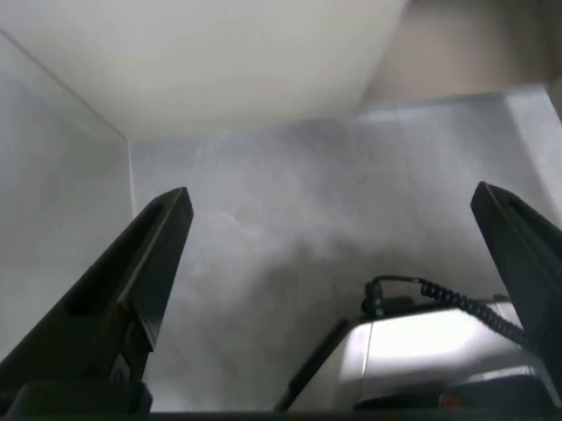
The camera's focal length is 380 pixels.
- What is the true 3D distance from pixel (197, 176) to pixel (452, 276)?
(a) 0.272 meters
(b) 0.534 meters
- b
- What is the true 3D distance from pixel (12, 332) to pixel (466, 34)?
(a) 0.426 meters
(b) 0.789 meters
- b
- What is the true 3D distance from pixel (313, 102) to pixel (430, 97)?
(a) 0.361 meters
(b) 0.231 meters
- b
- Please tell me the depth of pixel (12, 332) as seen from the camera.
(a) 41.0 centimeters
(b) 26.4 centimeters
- a
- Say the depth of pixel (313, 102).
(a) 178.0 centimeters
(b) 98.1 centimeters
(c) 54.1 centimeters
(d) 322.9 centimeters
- c
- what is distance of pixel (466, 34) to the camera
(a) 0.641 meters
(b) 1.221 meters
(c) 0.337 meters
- a
